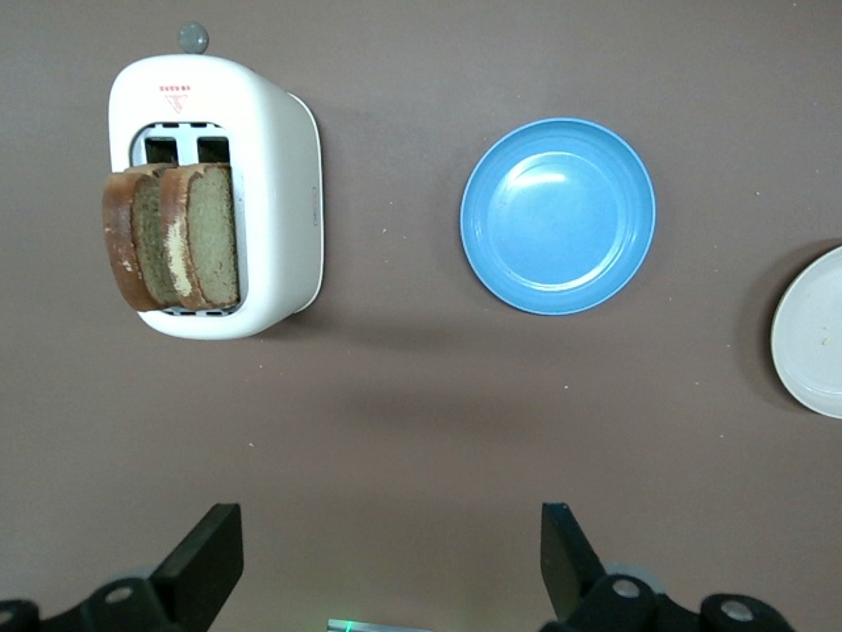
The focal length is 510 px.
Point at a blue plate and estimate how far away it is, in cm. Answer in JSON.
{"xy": [559, 198], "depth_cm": 53.2}
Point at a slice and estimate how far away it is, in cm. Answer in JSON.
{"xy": [198, 203], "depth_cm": 35.0}
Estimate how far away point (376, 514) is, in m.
0.629
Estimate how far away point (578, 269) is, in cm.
54.5
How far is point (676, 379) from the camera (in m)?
0.577
